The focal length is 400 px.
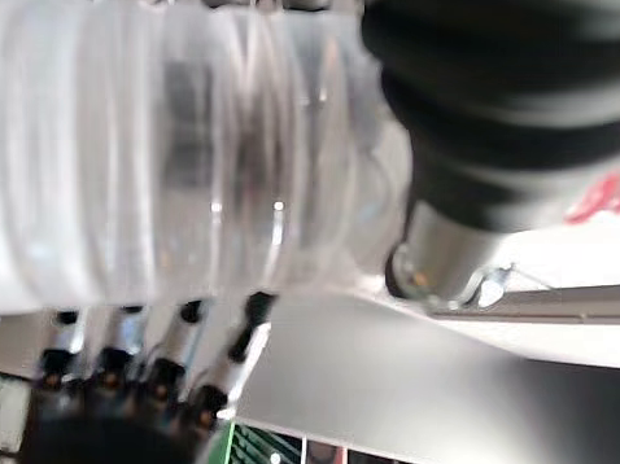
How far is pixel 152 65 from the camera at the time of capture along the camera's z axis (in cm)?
8.8

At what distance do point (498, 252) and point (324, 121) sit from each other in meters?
0.049

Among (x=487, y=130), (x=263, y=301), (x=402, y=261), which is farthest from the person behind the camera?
(x=263, y=301)

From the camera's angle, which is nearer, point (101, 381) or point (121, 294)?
point (121, 294)

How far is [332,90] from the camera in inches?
3.94

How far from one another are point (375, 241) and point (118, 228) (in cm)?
6.3

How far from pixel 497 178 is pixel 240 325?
0.136 m

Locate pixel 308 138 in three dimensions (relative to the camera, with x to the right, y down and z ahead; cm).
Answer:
(-0.1, -2.3, 9.8)

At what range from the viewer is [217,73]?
92mm

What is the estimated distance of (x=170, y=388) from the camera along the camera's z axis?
0.582 ft

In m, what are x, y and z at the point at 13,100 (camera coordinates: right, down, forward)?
(-0.057, -0.025, 0.074)

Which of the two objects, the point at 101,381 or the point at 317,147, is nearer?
the point at 317,147

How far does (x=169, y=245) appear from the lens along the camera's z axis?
0.095 meters

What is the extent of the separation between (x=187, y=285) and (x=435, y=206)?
2.56 inches

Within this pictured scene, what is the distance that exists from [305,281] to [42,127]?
0.074 meters

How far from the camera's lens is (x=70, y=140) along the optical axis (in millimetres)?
81

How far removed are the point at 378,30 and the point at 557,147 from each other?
30 millimetres

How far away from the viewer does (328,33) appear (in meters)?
0.102

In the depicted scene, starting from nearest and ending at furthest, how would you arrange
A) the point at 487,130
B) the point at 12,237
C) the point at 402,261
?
the point at 487,130
the point at 12,237
the point at 402,261

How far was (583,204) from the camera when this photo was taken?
14.3cm

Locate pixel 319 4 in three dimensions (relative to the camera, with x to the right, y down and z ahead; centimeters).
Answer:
(0.3, -6.6, 11.6)

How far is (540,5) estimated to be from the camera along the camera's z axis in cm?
4.8

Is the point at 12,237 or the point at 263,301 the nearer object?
the point at 12,237
